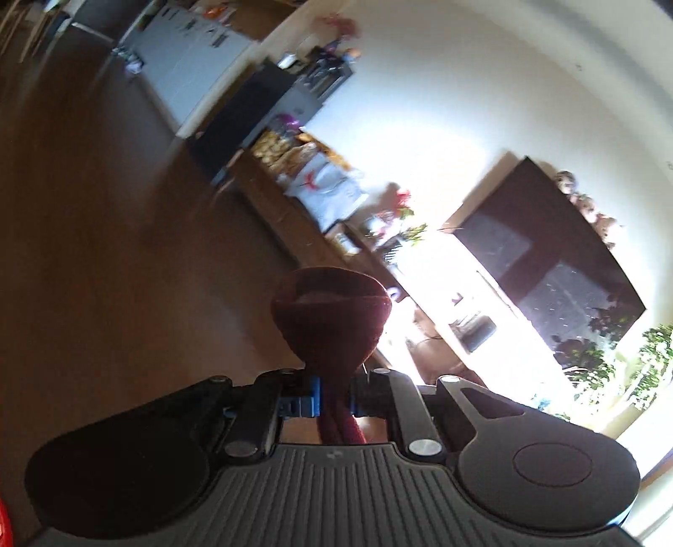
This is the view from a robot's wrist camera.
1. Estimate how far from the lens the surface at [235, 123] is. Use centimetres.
~191 cm
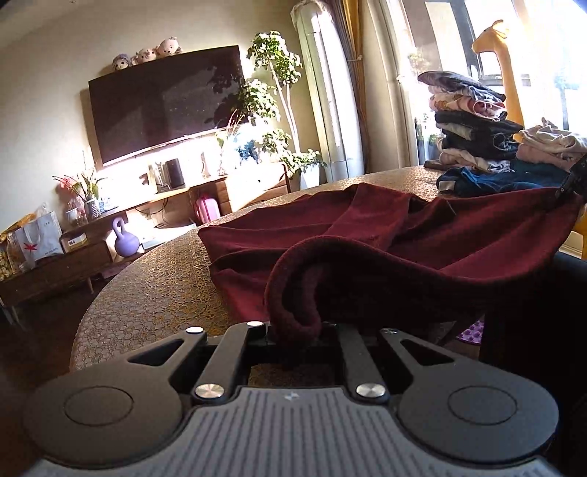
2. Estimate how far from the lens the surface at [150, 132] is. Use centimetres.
~170 cm
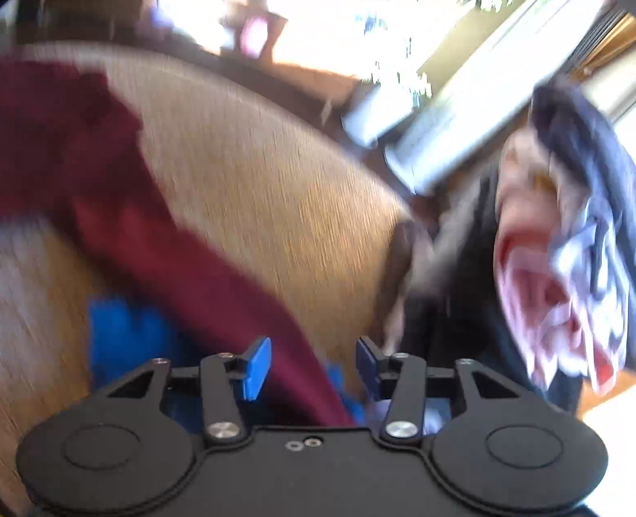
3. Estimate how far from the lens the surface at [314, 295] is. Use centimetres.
~35 cm
